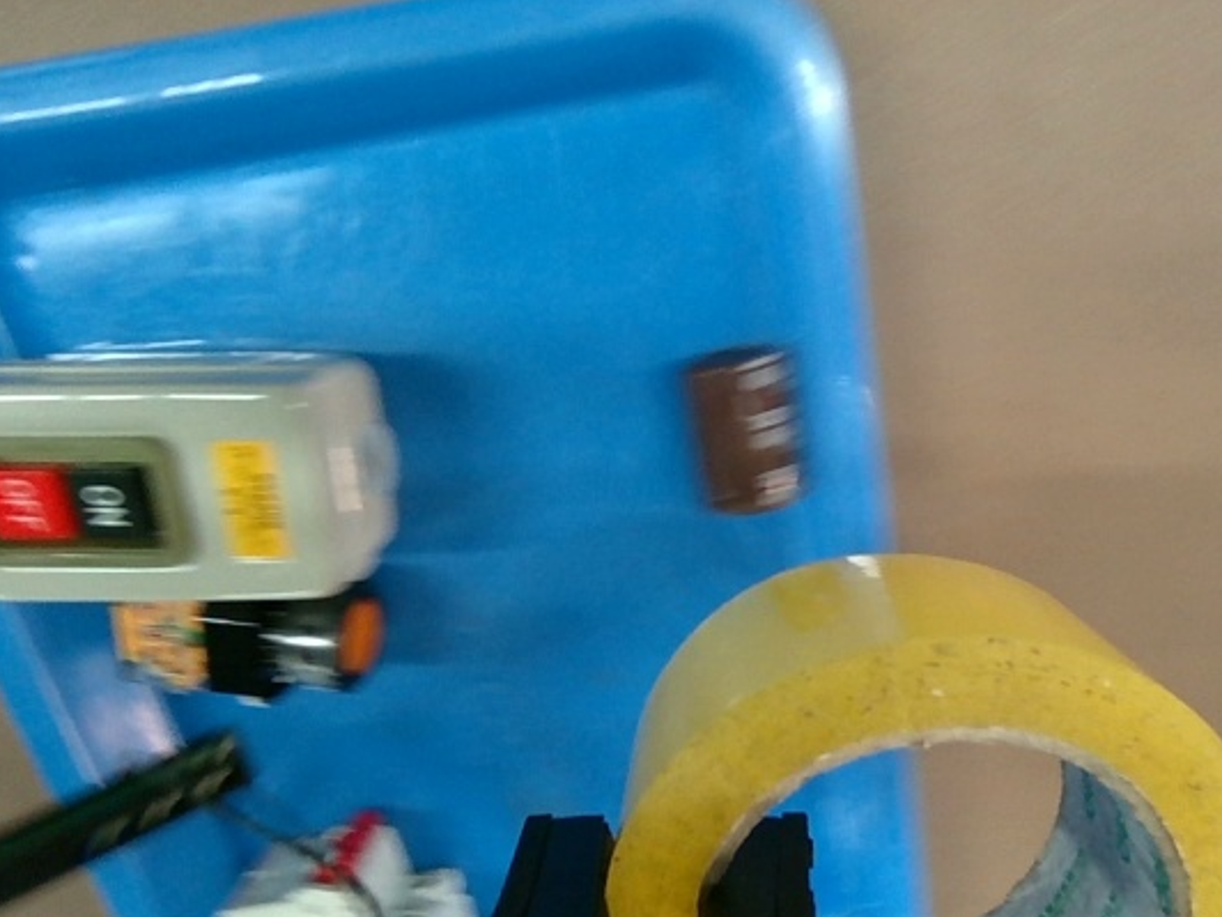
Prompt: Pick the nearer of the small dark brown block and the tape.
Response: small dark brown block

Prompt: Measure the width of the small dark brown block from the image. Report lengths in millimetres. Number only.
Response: 27

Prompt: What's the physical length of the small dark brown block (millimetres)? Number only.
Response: 44

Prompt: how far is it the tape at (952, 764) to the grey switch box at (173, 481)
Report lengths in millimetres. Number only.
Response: 251

